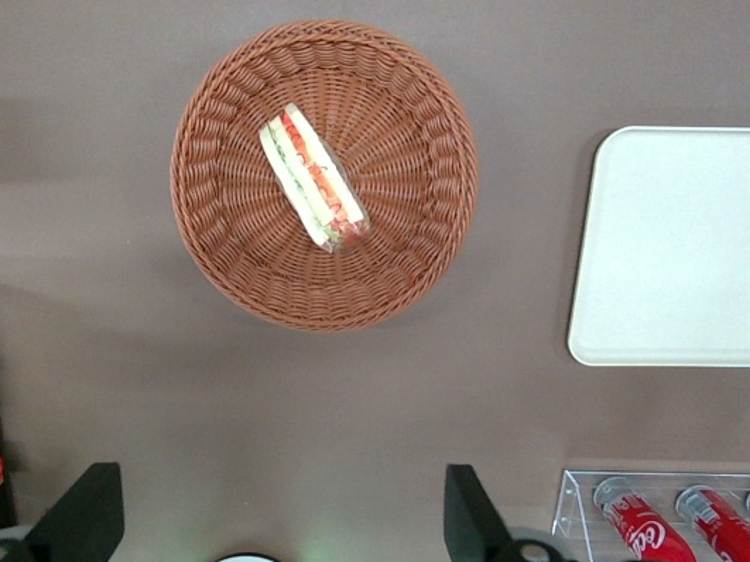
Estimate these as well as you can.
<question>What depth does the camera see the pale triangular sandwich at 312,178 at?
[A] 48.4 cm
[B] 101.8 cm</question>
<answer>A</answer>
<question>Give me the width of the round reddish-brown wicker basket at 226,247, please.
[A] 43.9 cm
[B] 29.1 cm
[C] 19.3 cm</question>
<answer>B</answer>
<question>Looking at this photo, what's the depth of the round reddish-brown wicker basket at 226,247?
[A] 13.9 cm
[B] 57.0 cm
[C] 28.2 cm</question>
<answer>B</answer>
